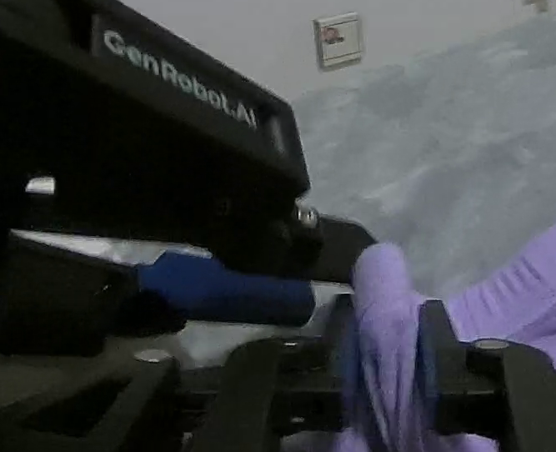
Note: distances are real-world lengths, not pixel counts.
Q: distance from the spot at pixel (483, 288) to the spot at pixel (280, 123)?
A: 109 millimeters
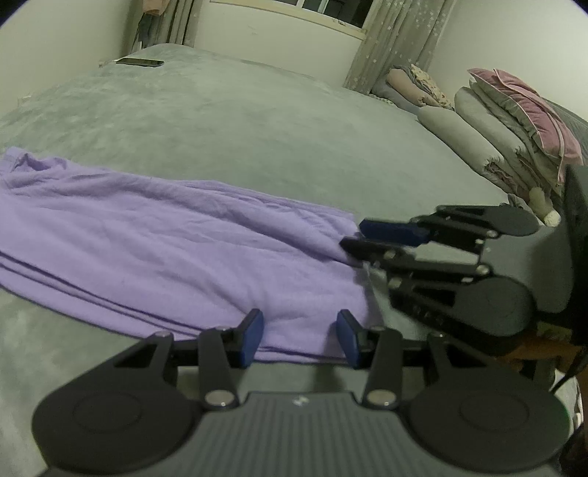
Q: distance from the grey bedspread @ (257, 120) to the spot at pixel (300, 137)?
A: 82 millimeters
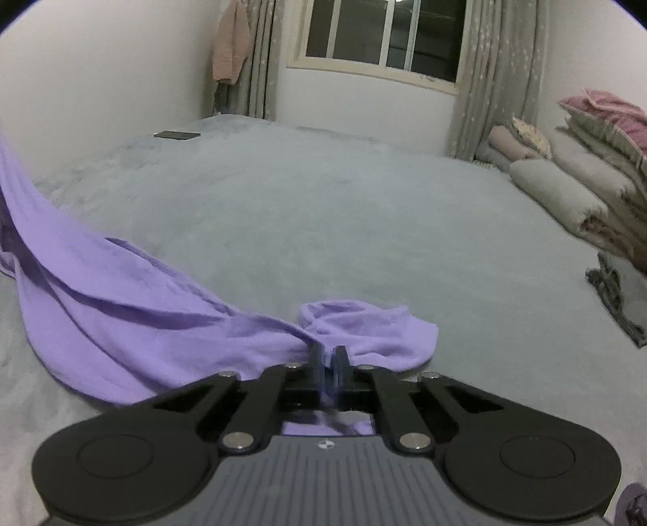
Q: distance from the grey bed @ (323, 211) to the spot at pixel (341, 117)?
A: 2164 millimeters
